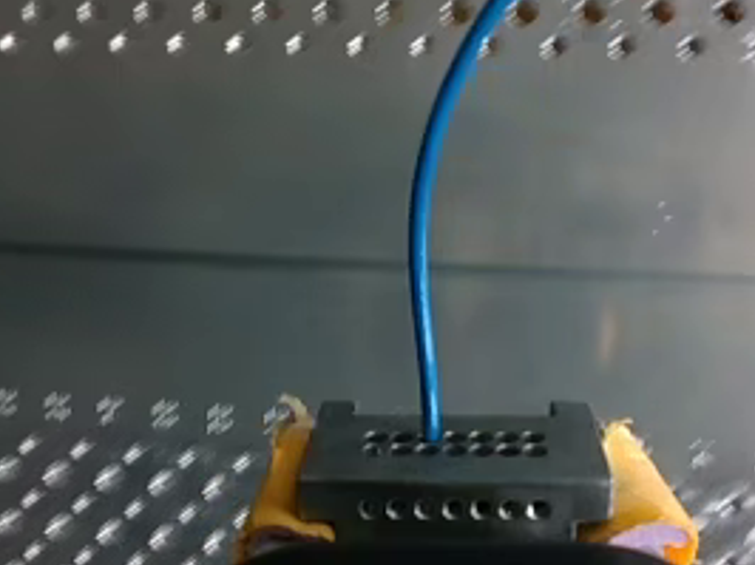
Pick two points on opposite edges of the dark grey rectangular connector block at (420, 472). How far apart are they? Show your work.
Real size ~ 3.9 cm
Edges: (302, 472), (608, 472)
Apparent size = 608 - 302 = 306 px
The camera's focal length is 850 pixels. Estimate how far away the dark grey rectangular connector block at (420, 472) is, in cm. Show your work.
Distance = focal length * real size / apparent size = 850 * 3.9 / 306 = 10.8 cm
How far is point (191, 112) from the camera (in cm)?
27.9
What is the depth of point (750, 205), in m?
0.26
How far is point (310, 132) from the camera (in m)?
0.27
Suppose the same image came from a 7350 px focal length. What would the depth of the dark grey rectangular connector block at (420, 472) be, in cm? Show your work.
Distance = focal length * real size / apparent size = 7350 * 3.9 / 306 = 93.7 cm
